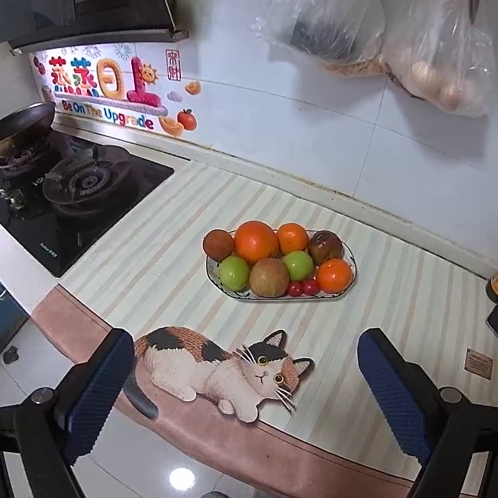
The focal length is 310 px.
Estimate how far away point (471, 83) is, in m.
0.296
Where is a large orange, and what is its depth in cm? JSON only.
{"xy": [254, 239], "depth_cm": 52.9}
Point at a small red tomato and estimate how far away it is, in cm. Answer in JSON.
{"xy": [310, 287], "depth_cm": 51.6}
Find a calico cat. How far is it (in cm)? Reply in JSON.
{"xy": [187, 364], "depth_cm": 45.6}
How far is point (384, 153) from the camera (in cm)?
54.7
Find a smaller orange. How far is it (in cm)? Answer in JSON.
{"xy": [332, 275], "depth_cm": 50.8}
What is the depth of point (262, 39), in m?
0.498
